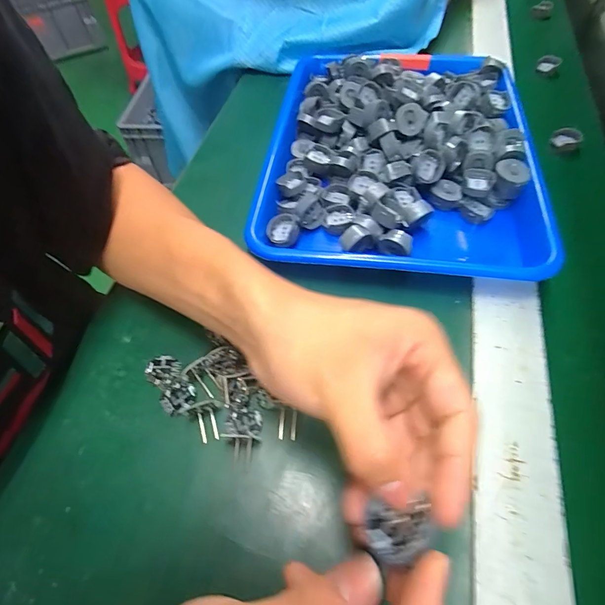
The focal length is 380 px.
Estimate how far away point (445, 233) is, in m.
0.350
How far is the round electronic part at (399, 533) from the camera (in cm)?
14.2
